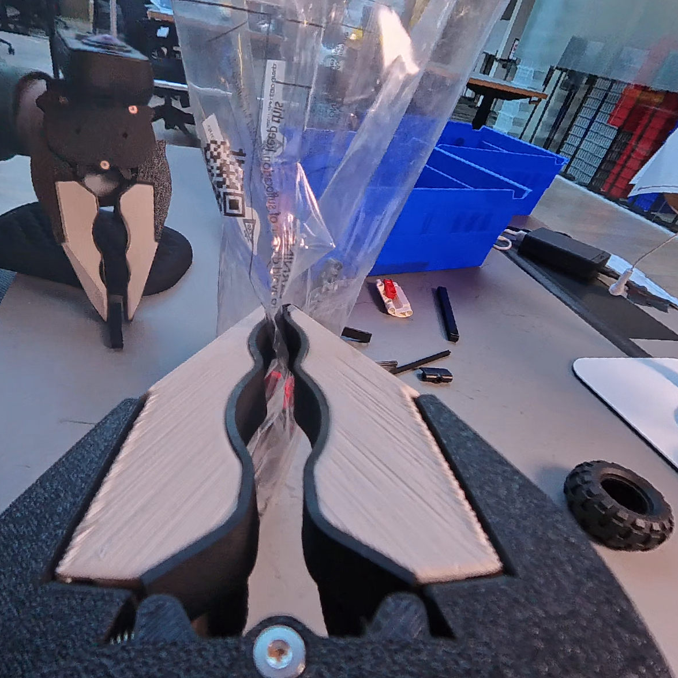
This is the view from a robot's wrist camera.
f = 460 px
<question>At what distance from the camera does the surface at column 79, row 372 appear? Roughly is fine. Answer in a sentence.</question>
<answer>Seen from the camera, the surface at column 79, row 372 lies at a depth of 0.29m.</answer>
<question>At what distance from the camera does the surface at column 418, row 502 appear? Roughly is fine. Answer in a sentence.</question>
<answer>Seen from the camera, the surface at column 418, row 502 lies at a depth of 0.07m.</answer>
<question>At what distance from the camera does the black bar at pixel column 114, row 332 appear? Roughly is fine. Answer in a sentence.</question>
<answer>Seen from the camera, the black bar at pixel column 114, row 332 lies at a depth of 0.32m.</answer>
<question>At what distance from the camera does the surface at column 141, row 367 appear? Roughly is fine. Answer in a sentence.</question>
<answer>Seen from the camera, the surface at column 141, row 367 lies at a depth of 0.31m.</answer>
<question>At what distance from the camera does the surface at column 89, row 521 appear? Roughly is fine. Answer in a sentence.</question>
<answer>Seen from the camera, the surface at column 89, row 521 lies at a depth of 0.07m.</answer>
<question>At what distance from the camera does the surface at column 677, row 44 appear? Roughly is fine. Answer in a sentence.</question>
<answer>Seen from the camera, the surface at column 677, row 44 lies at a depth of 4.27m.</answer>
